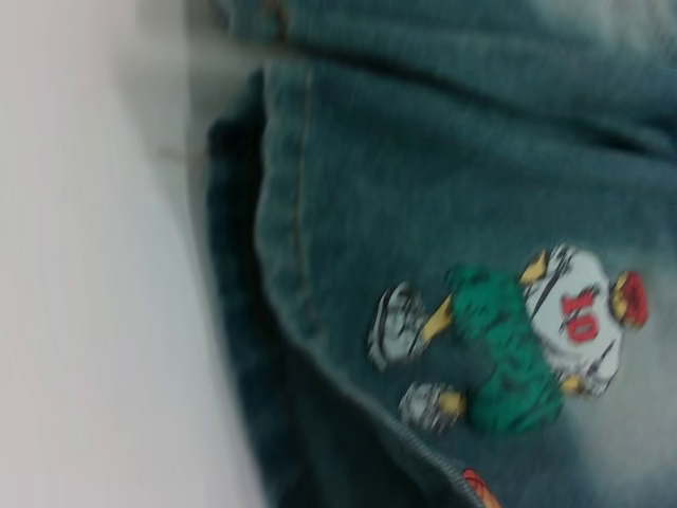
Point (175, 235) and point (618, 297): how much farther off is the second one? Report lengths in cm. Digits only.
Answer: 11.3
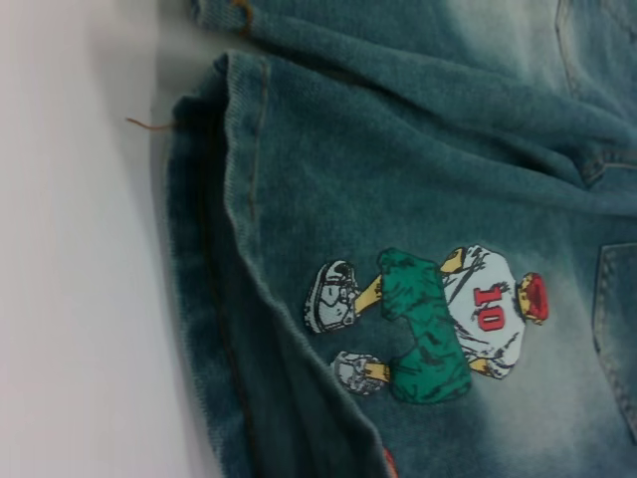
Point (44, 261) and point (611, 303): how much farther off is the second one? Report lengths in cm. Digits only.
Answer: 20.4
